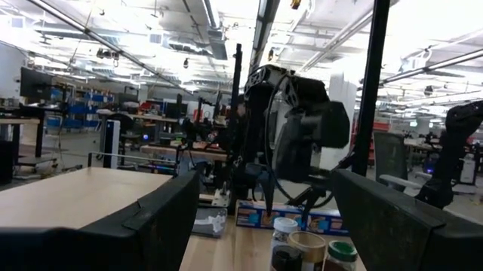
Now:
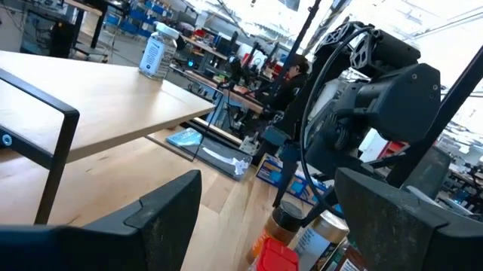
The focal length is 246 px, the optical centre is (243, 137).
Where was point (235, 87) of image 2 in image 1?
[195, 145]
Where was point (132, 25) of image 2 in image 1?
[76, 121]
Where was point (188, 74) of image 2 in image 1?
[145, 149]
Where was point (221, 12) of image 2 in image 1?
[159, 81]
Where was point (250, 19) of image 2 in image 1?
[188, 78]
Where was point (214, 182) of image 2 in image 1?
[196, 248]
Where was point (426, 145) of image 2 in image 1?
[368, 139]
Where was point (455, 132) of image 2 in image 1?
[398, 112]
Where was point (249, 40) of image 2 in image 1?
[194, 96]
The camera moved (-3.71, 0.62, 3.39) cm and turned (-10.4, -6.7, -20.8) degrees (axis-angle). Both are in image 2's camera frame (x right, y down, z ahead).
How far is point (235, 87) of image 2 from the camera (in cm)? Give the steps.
Match in image 1: (195, 145)
Lens distortion: small
With the camera's turn undone = (195, 145) rotated by (10.4, 6.7, 20.8) degrees = (232, 89)
Shift in x = 232 − 235 = -3 px, too small to triangulate
Depth by eye ≈ 253.2 cm
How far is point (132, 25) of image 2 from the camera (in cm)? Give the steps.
Match in image 1: (76, 121)
Lens distortion: small
With the camera's turn undone = (76, 121) rotated by (10.4, 6.7, 20.8) degrees = (131, 26)
Shift in x = 131 − 132 = -1 px, too small to triangulate
Depth by eye ≈ 434.8 cm
